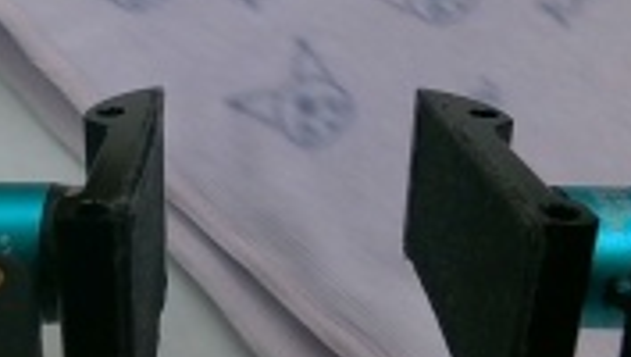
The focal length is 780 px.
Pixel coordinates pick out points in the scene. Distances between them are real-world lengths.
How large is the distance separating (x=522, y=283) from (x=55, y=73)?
14.9 cm

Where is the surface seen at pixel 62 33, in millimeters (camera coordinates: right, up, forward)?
(-68, 39, 200)

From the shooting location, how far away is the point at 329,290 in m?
0.174

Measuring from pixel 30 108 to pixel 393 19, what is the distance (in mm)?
101

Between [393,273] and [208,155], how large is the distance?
51mm

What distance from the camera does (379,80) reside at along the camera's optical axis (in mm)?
204

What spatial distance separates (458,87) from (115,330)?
14.6cm

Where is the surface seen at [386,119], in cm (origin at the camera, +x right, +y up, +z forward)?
(1.7, 1.5, 19.8)

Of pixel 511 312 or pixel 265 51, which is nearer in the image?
pixel 511 312

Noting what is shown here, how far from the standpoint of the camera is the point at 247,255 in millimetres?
176

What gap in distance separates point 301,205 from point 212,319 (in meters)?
0.035

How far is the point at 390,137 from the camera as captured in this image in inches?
7.70

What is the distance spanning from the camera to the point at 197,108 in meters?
0.193

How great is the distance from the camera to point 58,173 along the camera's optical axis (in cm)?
18.0

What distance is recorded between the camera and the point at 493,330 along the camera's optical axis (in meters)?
0.085

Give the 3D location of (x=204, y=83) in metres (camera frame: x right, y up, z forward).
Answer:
(-0.029, 0.024, 0.197)

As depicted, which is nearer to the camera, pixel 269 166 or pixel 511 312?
pixel 511 312

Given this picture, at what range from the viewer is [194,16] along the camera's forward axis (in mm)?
208

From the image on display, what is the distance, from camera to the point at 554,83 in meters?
0.210

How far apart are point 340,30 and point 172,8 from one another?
4.6 centimetres
